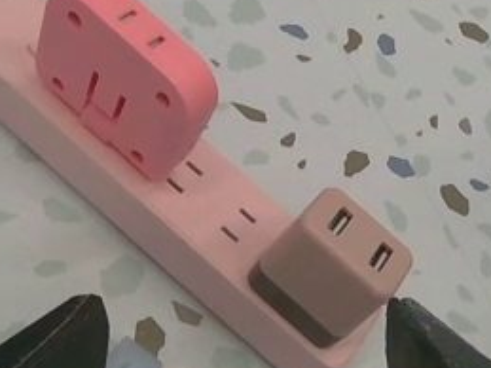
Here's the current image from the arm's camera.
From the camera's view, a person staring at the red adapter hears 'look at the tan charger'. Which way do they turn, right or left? right
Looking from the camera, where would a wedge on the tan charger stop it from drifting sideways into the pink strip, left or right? left
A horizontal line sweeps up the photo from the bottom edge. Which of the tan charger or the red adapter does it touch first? the tan charger
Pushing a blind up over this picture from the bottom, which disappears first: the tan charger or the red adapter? the tan charger
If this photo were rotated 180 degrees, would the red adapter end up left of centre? no
